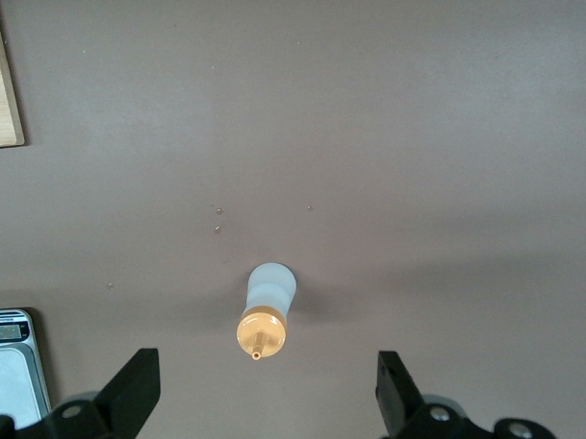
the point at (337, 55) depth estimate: 50cm
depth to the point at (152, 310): 57cm
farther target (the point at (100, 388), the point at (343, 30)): The point at (100, 388)
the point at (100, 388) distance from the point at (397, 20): 71cm
